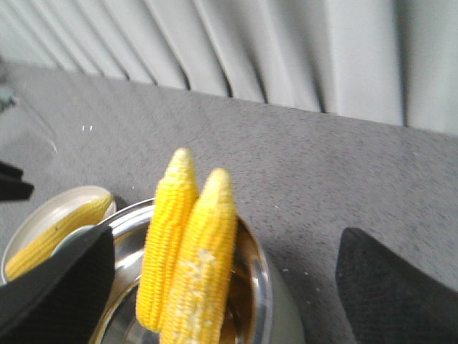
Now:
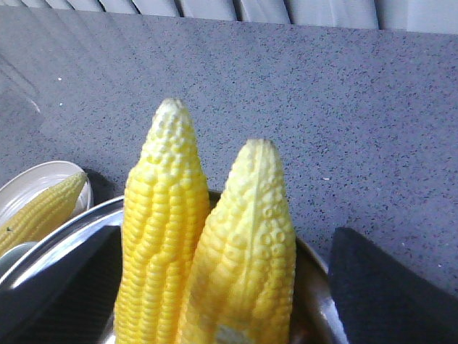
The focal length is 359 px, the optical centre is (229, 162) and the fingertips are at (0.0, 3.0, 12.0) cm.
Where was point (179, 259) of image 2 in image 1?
[181, 225]
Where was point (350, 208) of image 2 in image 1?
[288, 225]
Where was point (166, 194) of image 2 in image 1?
[178, 191]
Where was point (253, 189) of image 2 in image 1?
[218, 189]
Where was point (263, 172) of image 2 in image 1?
[223, 182]
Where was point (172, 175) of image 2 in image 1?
[181, 182]
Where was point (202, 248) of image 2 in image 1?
[193, 215]
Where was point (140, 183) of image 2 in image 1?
[165, 185]
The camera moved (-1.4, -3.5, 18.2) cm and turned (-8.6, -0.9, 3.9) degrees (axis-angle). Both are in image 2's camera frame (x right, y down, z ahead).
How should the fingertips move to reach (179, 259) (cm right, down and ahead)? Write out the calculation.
Match in image 1: (181, 225)
Lens distortion: small
With the camera's turn undone = (181, 225) rotated by (8.6, 0.9, -3.9) degrees = (190, 173)
Shift in y = 173 - 259 = -86 px
Pixels from centre = 173 - 162 = 11 px
Depth = (focal length * move down - pixels from centre * move ahead) / shift = (359 * (-3.5) - 11 * 18.2) / (-86) = (-1256.5 - 200.2) / (-86) = -1456.7 / (-86) = 16.9 cm
Right of the camera = (x - centre x) * depth / focal length = (179 - 229) * 16.9 / 359 = -2.4 cm
Down from the camera = (y - centre y) * depth / focal length = (259 - 162) * 16.9 / 359 = 4.6 cm
From the fingertips = (right, down, depth) - fingertips = (-2.4, 4.6, 16.9) - (0.0, 3.0, 12.0) = (-2.4, 1.6, 4.9) cm
Would the fingertips close on that exact spot? no
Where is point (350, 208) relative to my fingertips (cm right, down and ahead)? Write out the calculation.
Match in image 1: (288, 225)
Lens distortion: small
With the camera's turn undone = (288, 225) rotated by (8.6, 0.9, -3.9) degrees = (295, 166)
Shift in x = 295 - 350 = -55 px
Pixels from centre = 295 - 229 = 66 px
Depth = (focal length * move right - pixels from centre * move ahead) / shift = (359 * (-1.4) - 66 * 18.2) / (-55) = (-502.6 - 1201.2) / (-55) = -1703.8 / (-55) = 31.0 cm
Right of the camera = (x - centre x) * depth / focal length = (350 - 229) * 31.0 / 359 = 10.4 cm
Down from the camera = (y - centre y) * depth / focal length = (208 - 162) * 31.0 / 359 = 4.0 cm
From the fingertips = (right, down, depth) - fingertips = (10.4, 4.0, 31.0) - (0.0, 3.0, 12.0) = (10.4, 1.0, 19.0) cm
Would the fingertips close on that exact spot? no
